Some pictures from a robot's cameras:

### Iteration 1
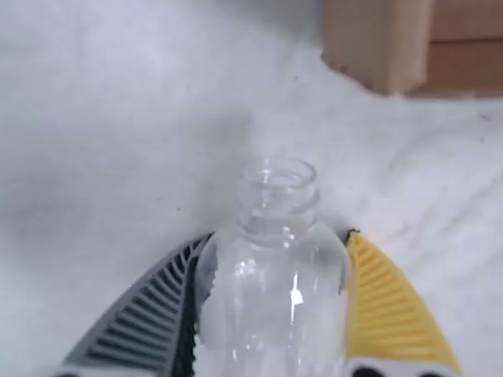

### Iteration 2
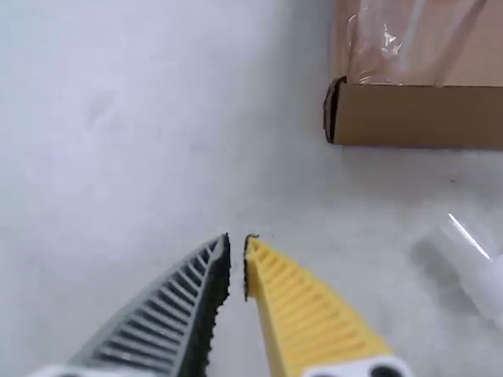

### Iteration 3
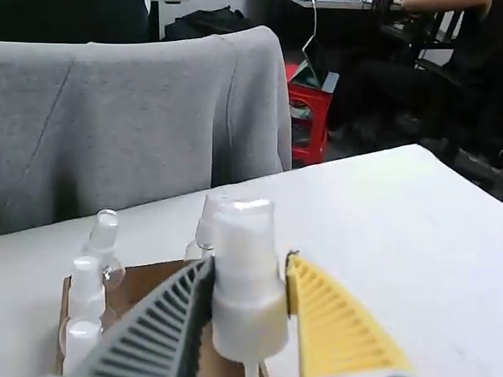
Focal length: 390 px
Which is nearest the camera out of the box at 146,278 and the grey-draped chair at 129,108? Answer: box
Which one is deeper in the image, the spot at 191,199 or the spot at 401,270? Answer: spot at 191,199
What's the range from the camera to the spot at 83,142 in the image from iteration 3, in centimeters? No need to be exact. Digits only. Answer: 49
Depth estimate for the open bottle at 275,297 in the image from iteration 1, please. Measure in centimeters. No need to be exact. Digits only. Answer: 12
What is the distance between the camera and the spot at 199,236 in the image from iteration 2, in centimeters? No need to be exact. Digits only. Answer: 18
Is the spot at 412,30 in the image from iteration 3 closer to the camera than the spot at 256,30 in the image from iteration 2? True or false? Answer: false
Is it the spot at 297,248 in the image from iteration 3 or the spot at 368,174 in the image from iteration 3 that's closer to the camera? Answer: spot at 297,248 in the image from iteration 3
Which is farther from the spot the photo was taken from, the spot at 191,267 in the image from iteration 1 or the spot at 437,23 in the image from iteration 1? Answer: spot at 191,267 in the image from iteration 1
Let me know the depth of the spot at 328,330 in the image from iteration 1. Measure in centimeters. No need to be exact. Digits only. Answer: 12
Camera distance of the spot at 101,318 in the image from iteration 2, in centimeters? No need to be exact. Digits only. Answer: 18
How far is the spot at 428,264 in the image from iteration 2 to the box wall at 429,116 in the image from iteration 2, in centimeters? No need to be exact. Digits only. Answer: 6
